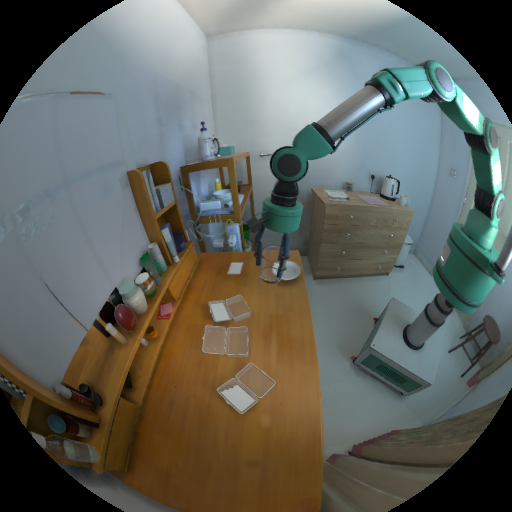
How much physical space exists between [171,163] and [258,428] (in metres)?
1.02

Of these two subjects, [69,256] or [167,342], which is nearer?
[69,256]

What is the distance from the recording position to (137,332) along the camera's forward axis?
357 millimetres

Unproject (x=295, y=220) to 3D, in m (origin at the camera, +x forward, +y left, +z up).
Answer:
(0.392, -0.092, 0.083)

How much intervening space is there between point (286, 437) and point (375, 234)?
1.54 metres

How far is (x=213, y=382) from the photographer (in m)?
0.35

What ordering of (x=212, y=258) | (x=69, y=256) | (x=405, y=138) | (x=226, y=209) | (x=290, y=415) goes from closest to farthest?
(x=69, y=256) → (x=290, y=415) → (x=212, y=258) → (x=226, y=209) → (x=405, y=138)

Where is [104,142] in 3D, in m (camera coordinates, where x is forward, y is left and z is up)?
(0.262, 0.404, 0.303)

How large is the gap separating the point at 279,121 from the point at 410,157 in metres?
1.46

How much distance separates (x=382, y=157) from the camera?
3.940 ft

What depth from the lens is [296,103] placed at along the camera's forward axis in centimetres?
104.1

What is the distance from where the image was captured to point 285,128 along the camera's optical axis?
3.926 feet

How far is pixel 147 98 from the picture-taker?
0.39 metres

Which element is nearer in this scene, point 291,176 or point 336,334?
point 291,176

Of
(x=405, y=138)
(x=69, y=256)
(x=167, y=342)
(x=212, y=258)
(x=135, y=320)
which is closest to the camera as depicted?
(x=69, y=256)

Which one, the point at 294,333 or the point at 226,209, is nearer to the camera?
the point at 294,333

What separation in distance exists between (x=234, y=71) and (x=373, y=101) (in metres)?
1.50

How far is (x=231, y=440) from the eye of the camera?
22.4 cm

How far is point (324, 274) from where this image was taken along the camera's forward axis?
1.56 m

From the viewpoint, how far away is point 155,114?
477mm

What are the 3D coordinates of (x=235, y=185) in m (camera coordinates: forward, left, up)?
(0.751, 0.095, 0.325)

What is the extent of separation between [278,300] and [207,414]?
16.20 inches

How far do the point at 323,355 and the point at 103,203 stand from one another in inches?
55.33
